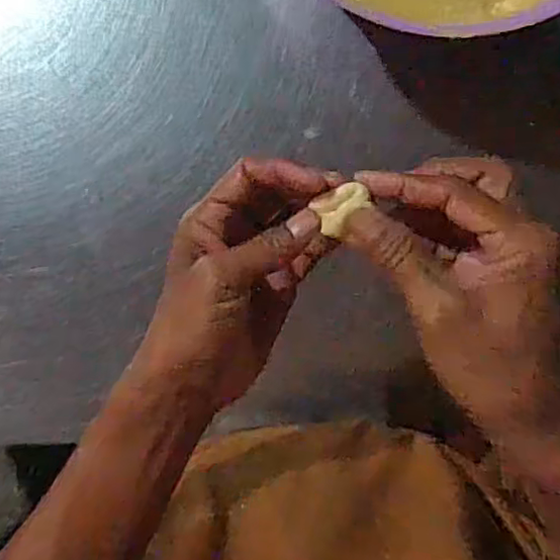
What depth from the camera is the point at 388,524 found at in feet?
1.13

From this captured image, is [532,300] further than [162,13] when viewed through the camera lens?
No

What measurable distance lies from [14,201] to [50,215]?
0.03m

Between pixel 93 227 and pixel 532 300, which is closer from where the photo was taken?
pixel 532 300

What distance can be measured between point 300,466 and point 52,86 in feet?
1.20

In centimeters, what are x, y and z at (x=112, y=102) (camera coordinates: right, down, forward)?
(-14.9, -15.7, 50.8)

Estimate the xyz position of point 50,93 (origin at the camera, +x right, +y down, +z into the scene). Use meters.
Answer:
(-0.206, -0.165, 0.504)

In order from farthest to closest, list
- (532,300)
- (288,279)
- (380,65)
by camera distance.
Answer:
(380,65) → (288,279) → (532,300)

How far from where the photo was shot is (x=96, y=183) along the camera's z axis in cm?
52.0

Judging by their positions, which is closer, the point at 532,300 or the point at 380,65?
the point at 532,300

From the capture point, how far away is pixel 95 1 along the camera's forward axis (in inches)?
19.63

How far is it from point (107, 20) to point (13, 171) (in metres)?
0.16

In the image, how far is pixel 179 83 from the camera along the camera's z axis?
508 mm

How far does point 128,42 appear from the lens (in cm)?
50.2

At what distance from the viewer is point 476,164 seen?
1.055ft

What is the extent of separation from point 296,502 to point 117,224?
277mm

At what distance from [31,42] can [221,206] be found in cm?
31.1

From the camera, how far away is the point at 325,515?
360 mm

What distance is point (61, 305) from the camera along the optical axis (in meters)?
0.55

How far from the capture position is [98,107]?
0.51 m

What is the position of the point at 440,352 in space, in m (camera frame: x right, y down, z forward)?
(0.070, 0.029, 0.293)

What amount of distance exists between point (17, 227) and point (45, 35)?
176 mm

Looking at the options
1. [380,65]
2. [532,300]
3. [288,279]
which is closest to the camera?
[532,300]
